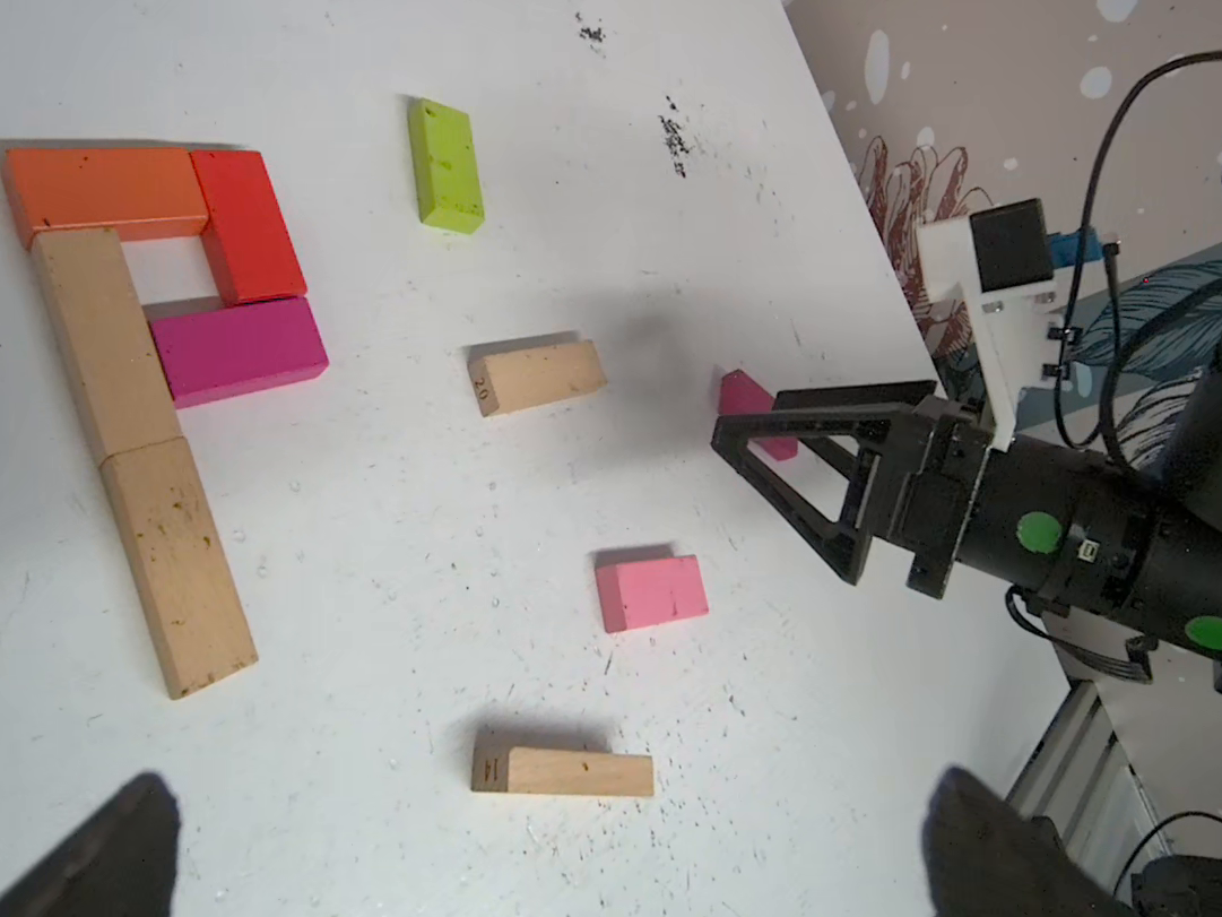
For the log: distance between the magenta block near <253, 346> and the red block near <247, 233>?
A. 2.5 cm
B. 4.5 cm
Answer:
B
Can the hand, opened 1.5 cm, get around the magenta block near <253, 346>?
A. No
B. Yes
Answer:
A
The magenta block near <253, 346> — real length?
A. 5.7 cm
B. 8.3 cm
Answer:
A
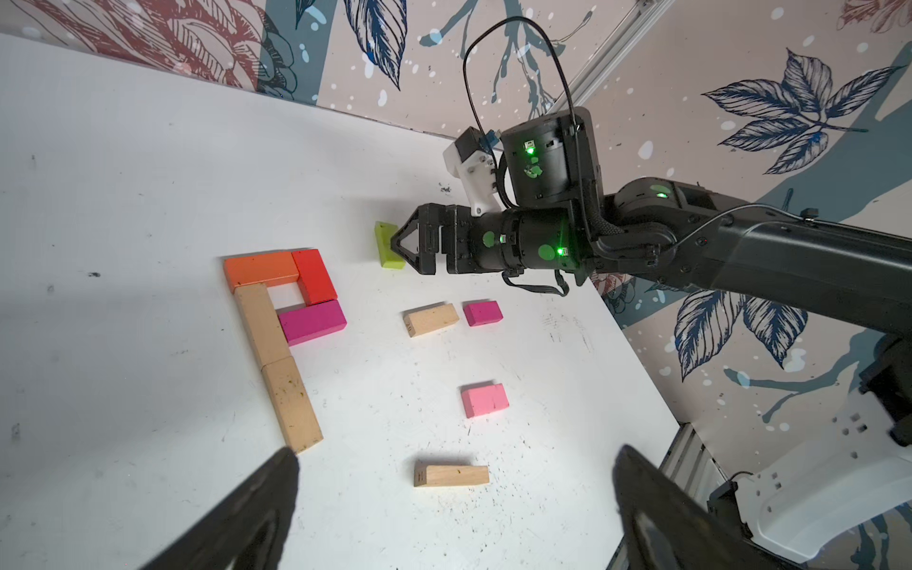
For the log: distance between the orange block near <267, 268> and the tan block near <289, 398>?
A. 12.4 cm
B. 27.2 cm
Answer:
A
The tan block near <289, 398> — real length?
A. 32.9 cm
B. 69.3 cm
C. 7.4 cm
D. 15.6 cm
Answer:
C
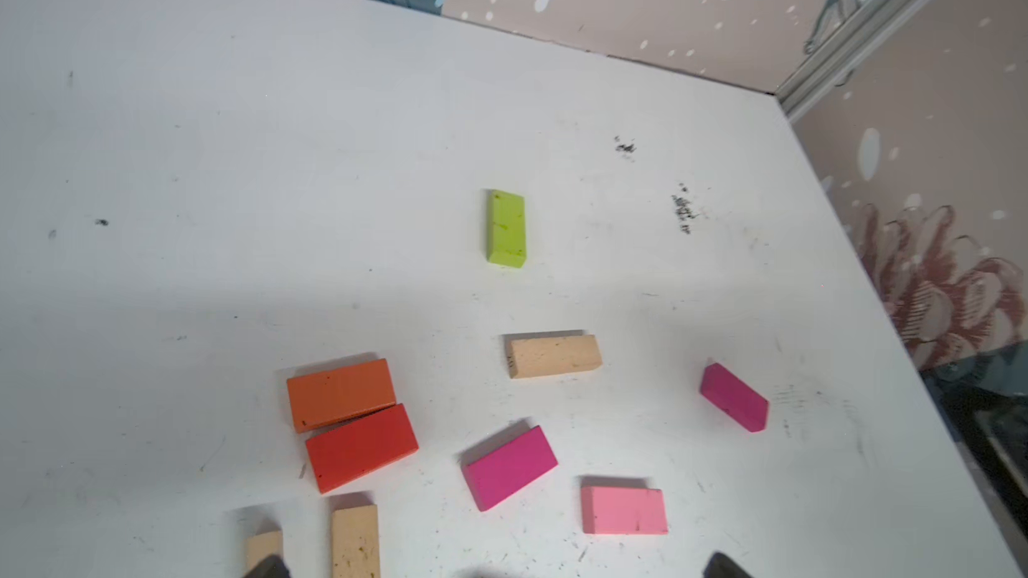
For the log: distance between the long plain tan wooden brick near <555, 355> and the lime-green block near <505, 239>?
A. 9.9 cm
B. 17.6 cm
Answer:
A
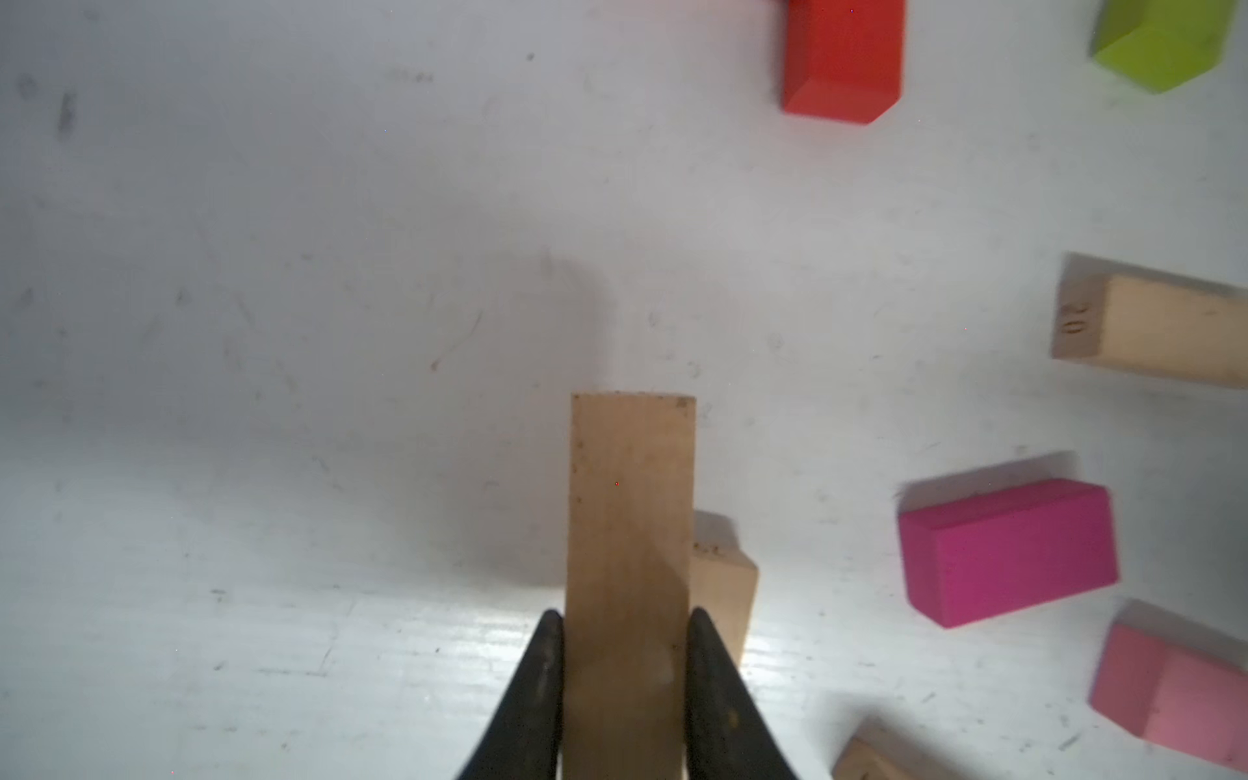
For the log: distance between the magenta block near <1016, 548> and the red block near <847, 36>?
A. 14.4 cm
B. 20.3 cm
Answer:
A
